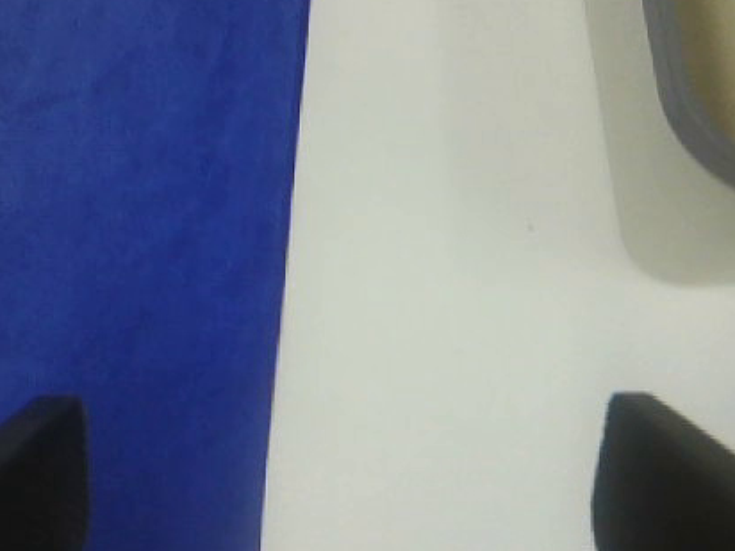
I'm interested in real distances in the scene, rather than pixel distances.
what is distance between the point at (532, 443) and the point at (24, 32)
Around 390 mm
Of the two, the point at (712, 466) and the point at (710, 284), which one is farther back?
The point at (710, 284)
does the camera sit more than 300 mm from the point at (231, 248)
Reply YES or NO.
YES
